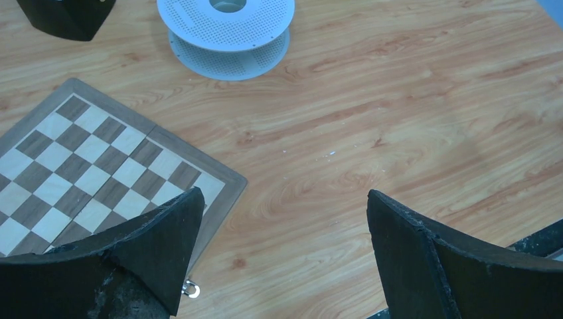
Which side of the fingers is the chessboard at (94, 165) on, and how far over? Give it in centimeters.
Left 23 cm
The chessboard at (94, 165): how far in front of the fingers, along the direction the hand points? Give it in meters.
0.13 m
